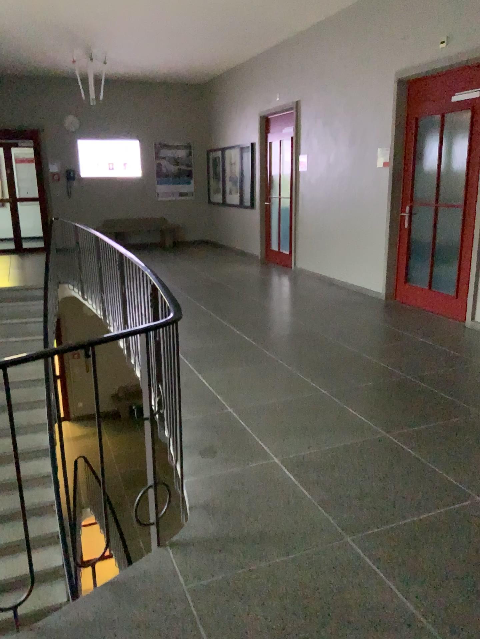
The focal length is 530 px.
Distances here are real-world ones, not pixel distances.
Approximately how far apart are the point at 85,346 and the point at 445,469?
1.88 metres

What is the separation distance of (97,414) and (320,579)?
1.00 m

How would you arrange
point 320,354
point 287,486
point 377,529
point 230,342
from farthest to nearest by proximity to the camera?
1. point 230,342
2. point 320,354
3. point 287,486
4. point 377,529

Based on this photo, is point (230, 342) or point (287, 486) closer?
point (287, 486)

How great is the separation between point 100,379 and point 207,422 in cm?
151

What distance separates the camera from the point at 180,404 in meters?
3.31

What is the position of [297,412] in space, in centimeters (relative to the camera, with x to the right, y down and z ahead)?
(36, 62, 332)

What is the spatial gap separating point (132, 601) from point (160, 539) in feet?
1.01

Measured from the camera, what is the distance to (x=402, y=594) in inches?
72.9

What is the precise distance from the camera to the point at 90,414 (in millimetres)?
1803

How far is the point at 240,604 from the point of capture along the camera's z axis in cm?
183

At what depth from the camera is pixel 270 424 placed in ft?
10.4

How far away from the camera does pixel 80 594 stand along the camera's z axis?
185cm

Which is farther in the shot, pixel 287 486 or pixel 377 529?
pixel 287 486

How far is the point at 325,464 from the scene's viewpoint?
270cm

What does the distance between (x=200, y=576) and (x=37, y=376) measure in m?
0.96

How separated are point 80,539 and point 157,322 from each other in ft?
2.68

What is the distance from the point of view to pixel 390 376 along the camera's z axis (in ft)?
12.6

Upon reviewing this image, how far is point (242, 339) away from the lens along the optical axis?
475 cm

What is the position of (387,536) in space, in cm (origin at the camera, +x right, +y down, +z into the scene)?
(60, 91, 215)

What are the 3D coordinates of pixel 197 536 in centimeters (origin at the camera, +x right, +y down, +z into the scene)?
(-17, 92, 217)

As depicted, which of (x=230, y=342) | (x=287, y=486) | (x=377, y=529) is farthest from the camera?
(x=230, y=342)
